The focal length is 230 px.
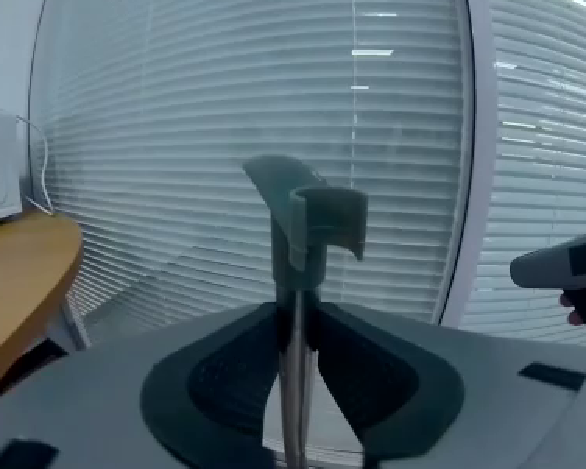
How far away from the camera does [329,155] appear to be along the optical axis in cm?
30.2

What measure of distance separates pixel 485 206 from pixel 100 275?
81.4cm

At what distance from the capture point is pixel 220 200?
364 mm

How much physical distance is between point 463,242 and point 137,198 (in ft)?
1.814

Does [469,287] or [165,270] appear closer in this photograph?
[469,287]

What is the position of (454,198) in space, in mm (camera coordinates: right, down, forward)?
(218, -41, 277)

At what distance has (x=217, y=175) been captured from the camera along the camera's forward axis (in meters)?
0.351

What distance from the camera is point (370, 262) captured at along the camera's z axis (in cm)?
33.9

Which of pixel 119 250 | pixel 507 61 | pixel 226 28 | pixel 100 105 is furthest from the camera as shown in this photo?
pixel 119 250

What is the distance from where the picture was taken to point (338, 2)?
223 millimetres

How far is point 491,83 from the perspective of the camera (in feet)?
0.692

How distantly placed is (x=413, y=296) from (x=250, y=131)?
351 millimetres

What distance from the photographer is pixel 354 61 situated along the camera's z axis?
0.251m

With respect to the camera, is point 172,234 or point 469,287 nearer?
point 469,287

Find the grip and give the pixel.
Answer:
(306, 215)

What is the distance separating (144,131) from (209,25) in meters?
0.218

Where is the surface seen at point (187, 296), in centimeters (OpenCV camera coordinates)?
(-20.8, 12.9, 45.5)

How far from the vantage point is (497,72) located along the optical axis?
20.3cm
